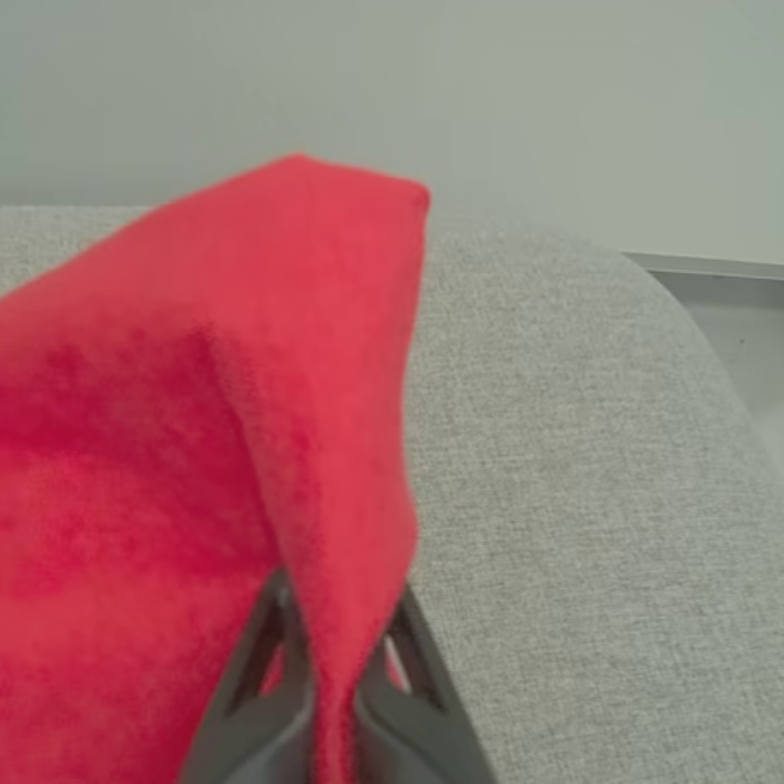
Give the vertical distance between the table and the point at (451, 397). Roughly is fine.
0cm.
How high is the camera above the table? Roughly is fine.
22cm.
